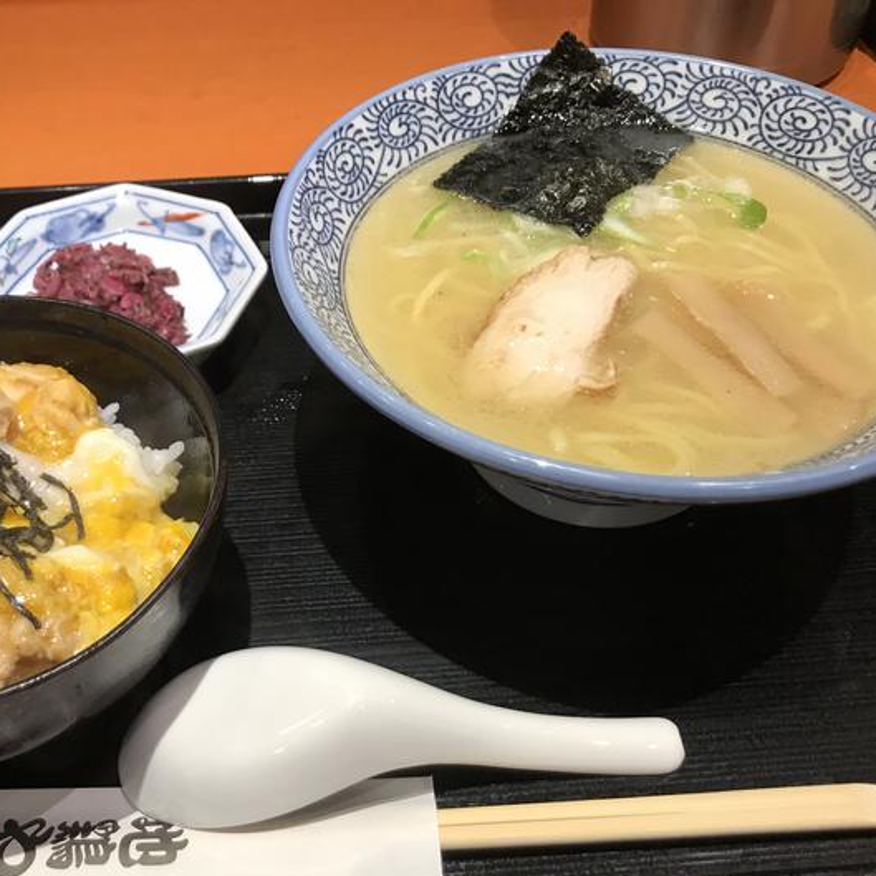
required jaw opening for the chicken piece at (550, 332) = 4.3 centimetres.
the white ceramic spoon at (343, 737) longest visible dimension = 14.0 centimetres.
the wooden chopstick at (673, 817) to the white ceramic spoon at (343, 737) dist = 8.5 centimetres.
